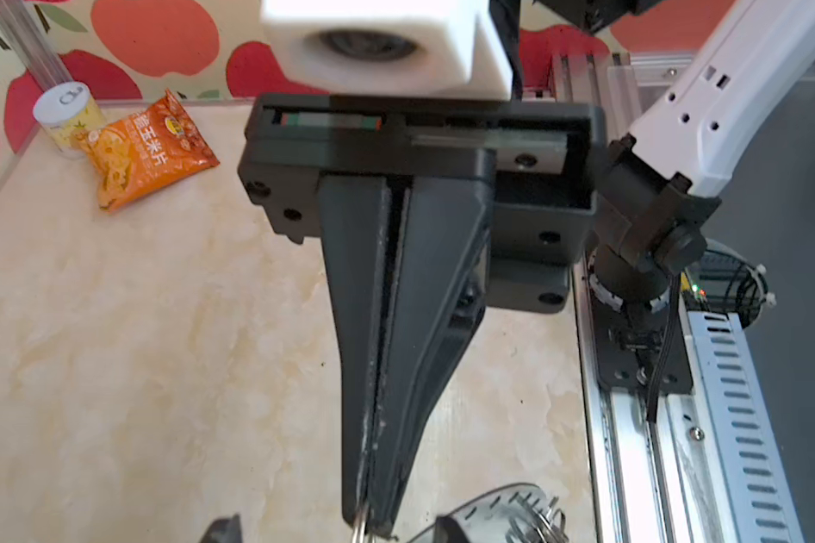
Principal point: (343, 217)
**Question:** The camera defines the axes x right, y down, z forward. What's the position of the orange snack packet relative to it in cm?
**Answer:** (-22.4, -7.2, 70.5)

